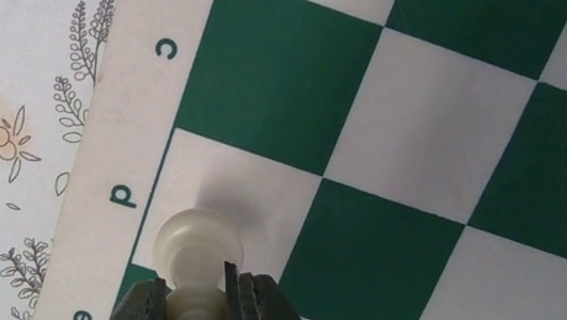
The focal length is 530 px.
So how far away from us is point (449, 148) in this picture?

Somewhere near 13.0 centimetres.

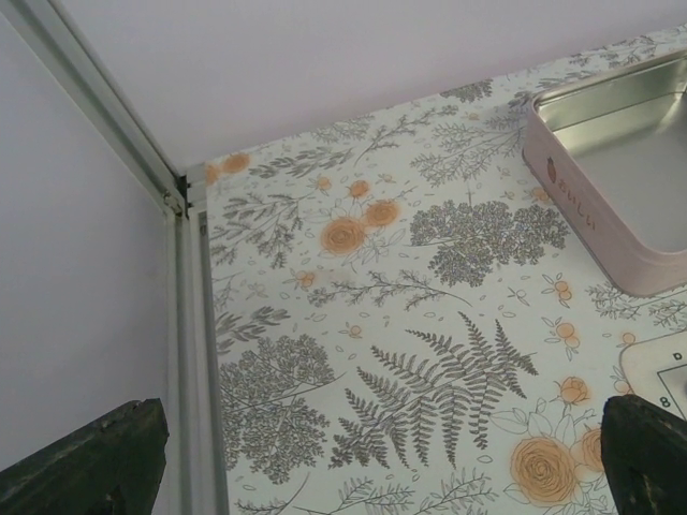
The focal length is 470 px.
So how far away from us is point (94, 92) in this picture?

Somewhere near 41.8 centimetres.

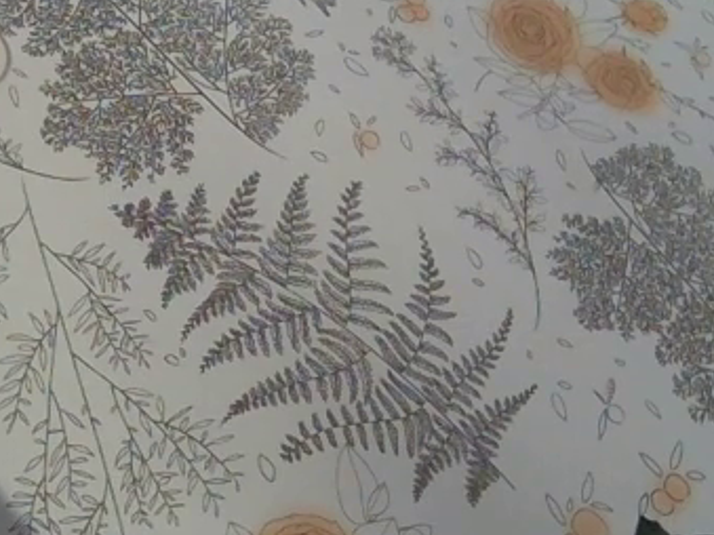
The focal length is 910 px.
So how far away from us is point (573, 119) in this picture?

Somewhere near 37.6 centimetres.

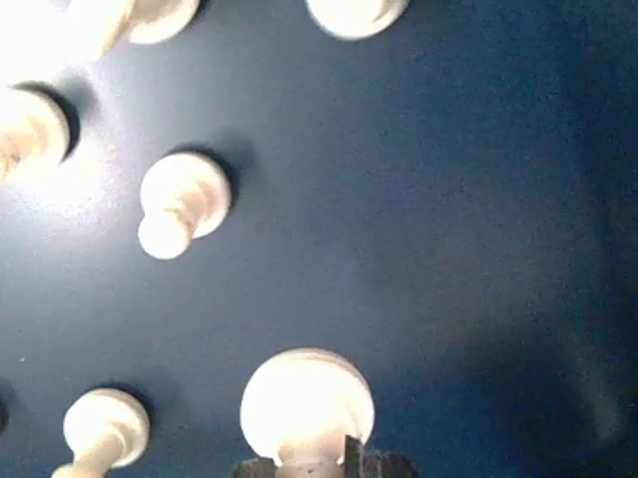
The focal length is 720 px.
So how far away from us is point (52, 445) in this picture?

Somewhere near 15.9 centimetres.

